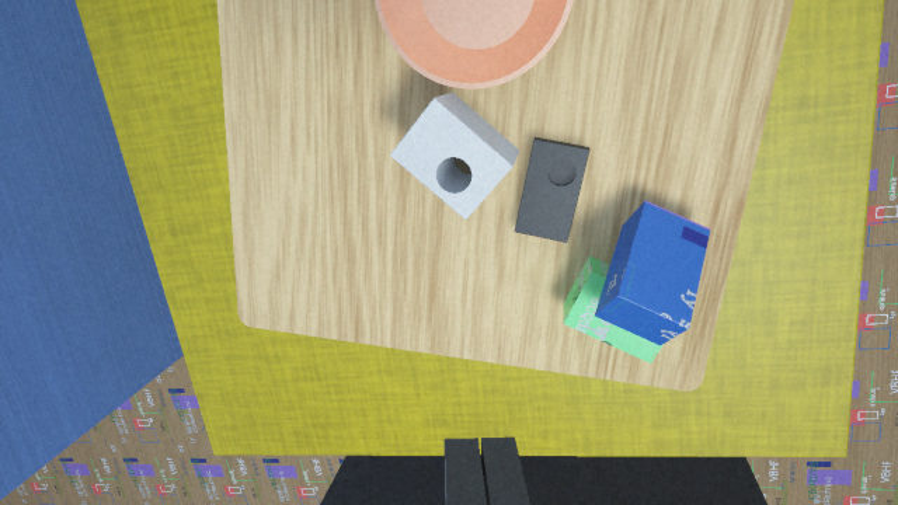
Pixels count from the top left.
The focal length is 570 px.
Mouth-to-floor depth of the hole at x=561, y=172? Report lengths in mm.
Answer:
5
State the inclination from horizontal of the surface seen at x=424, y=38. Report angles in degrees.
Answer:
49
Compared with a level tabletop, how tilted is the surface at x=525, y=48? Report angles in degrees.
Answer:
51
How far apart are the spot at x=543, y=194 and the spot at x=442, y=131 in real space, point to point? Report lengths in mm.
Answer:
100
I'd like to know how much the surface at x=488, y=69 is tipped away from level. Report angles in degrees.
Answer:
52
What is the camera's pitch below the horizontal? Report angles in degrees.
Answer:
69
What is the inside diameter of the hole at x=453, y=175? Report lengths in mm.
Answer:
24
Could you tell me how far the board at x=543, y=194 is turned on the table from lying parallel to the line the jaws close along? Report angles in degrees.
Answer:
80
